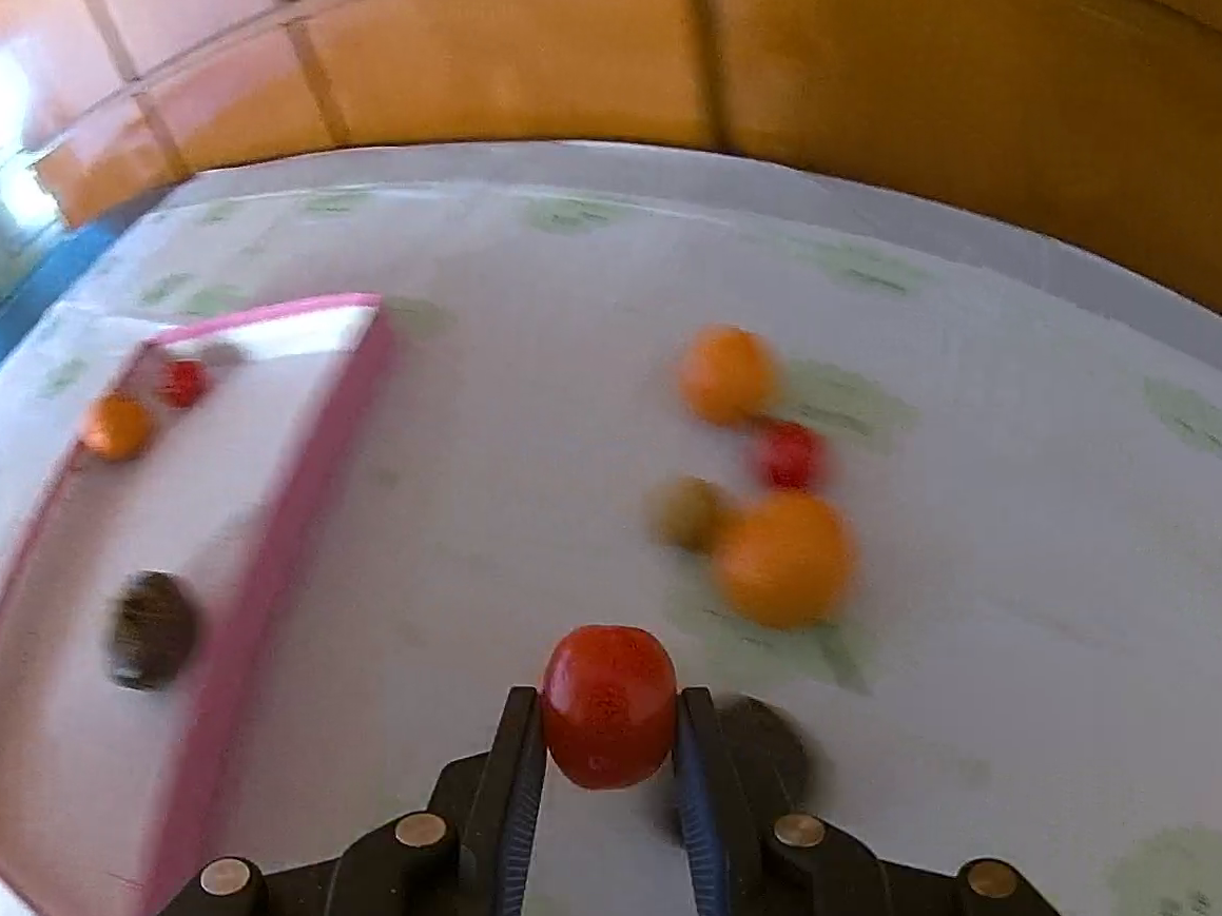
[request] Scanning this photo from top to bottom, which do you reach first, the small orange located at (788, 551) or the small red fruit located at (185, 379)?
1. the small orange
2. the small red fruit
[reply] 2
[request] Which object has less sideways clearance from the picture's right border, the red tomato located at (606, 699) or the small red fruit located at (185, 379)?
1. the small red fruit
2. the red tomato
[reply] 2
[request] Which is horizontally closer to the image's left edge, the small red fruit located at (185, 379) or the red tomato located at (606, 699)?
1. the small red fruit
2. the red tomato
[reply] 1
